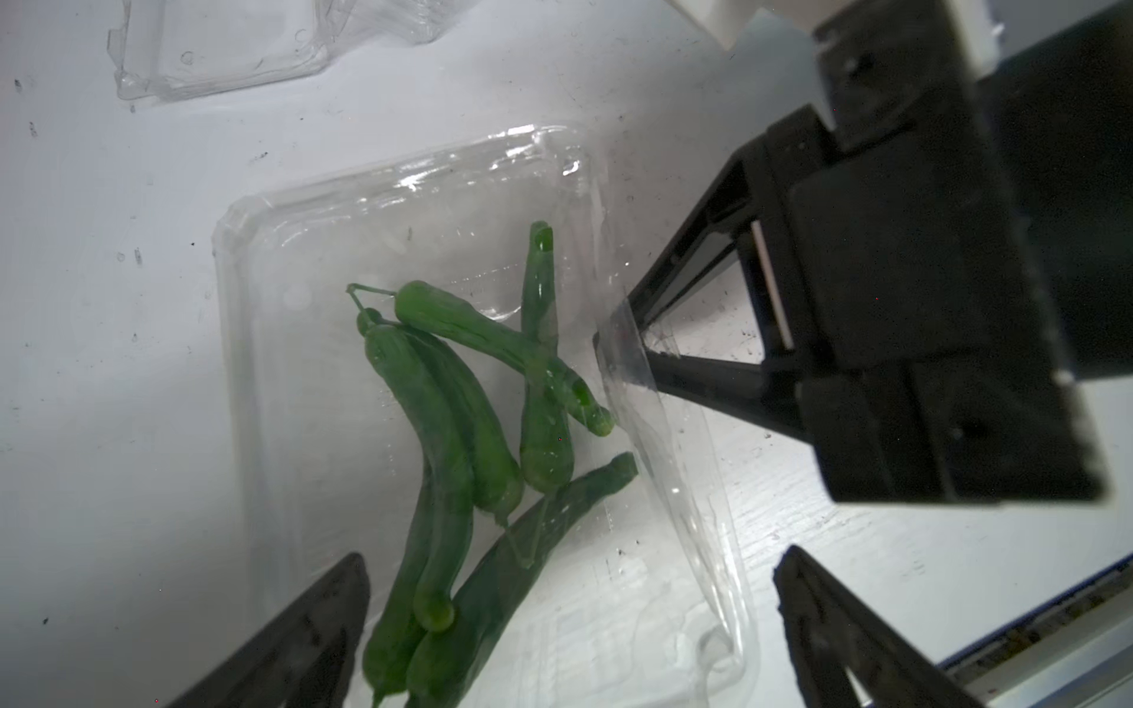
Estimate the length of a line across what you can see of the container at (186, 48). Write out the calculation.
Real size ≈ 14.8 cm
Edges: (108, 49), (331, 49)
Size in the image = 331 - 108 = 223 px
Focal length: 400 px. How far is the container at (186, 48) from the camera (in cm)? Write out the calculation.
Distance from the camera = focal length × real size / size in the image = 400 × 14.8 / 223 = 26.5 cm
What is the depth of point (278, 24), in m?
0.25
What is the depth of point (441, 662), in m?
0.12
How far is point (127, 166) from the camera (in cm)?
23.8
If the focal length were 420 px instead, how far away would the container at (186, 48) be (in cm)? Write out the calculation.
Distance from the camera = focal length × real size / size in the image = 420 × 14.8 / 223 = 27.9 cm
